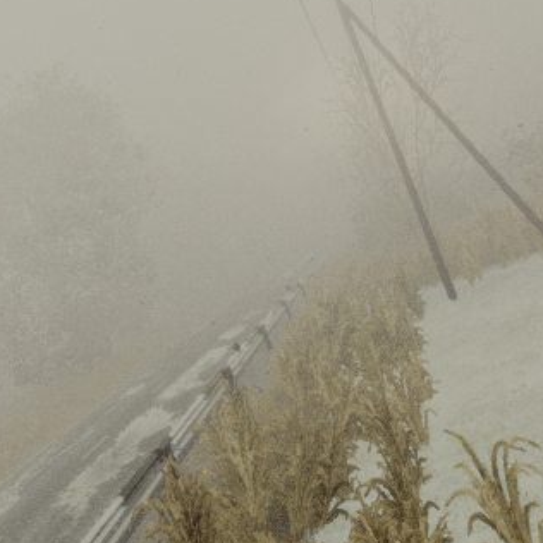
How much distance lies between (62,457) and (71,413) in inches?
342

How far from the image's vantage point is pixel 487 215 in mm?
22529

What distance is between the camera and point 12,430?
24.7 metres

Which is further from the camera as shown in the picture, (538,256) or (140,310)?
(140,310)

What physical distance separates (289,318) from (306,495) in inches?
689

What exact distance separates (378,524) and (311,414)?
20.7 ft

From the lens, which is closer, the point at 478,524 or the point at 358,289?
the point at 478,524

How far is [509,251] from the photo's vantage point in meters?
21.3

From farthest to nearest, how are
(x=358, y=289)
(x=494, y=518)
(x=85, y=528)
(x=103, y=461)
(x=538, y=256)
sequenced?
(x=358, y=289) > (x=538, y=256) > (x=103, y=461) > (x=85, y=528) > (x=494, y=518)

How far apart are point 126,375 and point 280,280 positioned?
1554cm

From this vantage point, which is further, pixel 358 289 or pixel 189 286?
pixel 189 286

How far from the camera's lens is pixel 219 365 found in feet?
72.4

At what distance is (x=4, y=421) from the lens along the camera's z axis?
96.3 feet

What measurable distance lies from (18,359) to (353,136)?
28894 millimetres

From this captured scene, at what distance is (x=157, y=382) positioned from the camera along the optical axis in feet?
76.5

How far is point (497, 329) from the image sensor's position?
623 inches

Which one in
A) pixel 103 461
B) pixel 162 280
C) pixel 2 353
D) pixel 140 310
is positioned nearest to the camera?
pixel 103 461

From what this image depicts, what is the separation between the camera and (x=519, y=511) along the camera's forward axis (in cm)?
702
